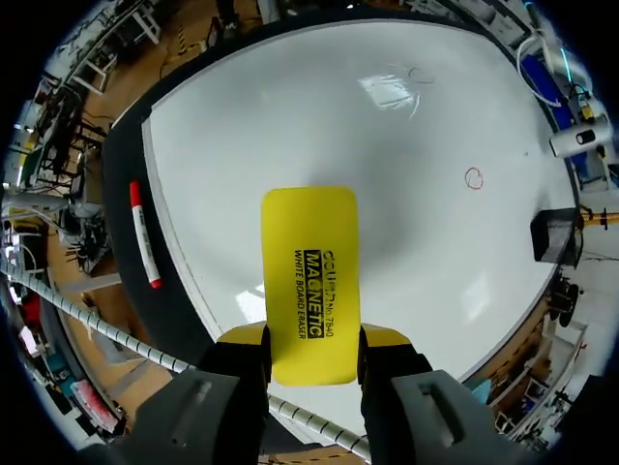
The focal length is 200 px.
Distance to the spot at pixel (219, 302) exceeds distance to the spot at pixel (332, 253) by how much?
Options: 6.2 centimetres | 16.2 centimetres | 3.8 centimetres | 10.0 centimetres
10.0 centimetres

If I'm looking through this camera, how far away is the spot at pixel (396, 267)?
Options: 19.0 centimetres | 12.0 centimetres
19.0 centimetres

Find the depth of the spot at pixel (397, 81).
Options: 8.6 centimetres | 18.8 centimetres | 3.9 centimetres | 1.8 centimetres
18.8 centimetres

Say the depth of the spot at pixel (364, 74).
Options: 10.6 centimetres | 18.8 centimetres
18.8 centimetres

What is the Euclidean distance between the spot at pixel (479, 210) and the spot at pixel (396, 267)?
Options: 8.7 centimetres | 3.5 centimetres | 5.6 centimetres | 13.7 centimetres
13.7 centimetres

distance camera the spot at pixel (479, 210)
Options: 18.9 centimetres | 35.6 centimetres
18.9 centimetres

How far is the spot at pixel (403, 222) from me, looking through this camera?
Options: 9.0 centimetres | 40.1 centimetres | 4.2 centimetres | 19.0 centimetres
19.0 centimetres

